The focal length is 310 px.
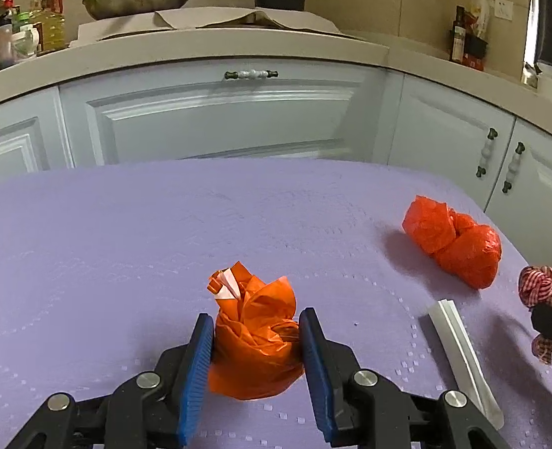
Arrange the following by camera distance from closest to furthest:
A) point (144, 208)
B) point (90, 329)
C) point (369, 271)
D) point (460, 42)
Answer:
1. point (90, 329)
2. point (369, 271)
3. point (144, 208)
4. point (460, 42)

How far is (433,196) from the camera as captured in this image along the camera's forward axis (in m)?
0.338

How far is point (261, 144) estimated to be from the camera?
713 millimetres

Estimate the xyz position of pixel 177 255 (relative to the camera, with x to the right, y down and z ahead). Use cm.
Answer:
(-7.3, 2.3, 21.9)

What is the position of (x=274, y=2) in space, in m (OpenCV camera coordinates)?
(0.008, -0.674, 0.753)

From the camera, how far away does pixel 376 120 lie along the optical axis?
837 millimetres

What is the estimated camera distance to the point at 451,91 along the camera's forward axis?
1.947 feet

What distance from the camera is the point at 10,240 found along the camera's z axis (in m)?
0.214

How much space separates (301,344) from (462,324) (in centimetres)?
12.9

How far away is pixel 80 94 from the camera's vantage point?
1.489ft

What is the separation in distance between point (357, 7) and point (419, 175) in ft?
2.821

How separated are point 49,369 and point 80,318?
0.137ft

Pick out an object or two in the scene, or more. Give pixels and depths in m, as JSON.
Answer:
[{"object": "crumpled orange wrapper", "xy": [252, 349], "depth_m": 0.100}, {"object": "purple tablecloth", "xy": [51, 284], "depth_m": 0.179}]

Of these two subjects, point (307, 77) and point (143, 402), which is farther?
point (307, 77)

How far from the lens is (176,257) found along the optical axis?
218 mm

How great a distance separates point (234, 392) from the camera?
108 millimetres

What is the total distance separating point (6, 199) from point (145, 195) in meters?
0.207

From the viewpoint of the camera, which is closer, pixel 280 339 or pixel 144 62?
pixel 280 339
